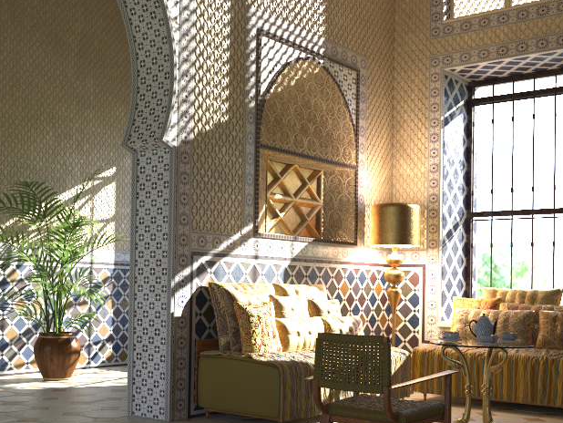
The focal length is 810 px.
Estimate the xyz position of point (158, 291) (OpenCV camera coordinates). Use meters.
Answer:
(-1.41, 0.91, 9.16)

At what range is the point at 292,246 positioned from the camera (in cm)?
1094

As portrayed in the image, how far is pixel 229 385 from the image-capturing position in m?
8.88

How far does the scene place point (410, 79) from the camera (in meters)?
13.2

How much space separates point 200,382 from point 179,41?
154 inches

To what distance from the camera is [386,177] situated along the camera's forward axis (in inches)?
514

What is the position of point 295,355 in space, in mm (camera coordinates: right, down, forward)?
(164, 1661, 9257)

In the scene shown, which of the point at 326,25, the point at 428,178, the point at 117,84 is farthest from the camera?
the point at 117,84

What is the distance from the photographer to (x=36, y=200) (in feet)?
44.9

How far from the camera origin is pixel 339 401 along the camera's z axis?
627cm

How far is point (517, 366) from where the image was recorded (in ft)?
33.8

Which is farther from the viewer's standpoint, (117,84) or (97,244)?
(117,84)

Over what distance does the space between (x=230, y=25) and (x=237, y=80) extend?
0.67 metres

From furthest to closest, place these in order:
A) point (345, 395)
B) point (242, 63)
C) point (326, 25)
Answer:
point (326, 25) → point (242, 63) → point (345, 395)

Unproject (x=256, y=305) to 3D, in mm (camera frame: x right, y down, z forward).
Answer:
(-290, 1092, 9284)

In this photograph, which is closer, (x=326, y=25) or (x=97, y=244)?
(x=326, y=25)

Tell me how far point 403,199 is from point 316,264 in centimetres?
240

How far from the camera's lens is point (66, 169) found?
14.2 meters

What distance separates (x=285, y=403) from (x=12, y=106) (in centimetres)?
769

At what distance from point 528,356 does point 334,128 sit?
4183 millimetres

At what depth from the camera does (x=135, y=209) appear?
373 inches

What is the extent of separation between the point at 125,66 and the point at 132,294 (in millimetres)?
7264
